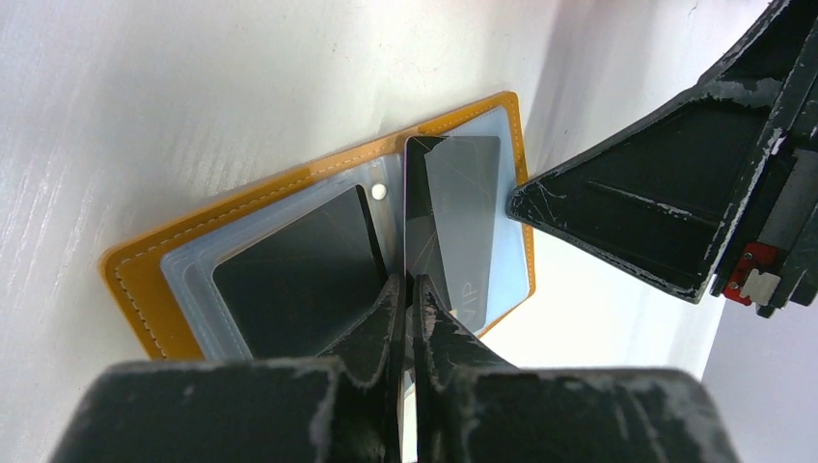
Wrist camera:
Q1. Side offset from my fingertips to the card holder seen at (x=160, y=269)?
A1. 2.5 inches left, roughly.

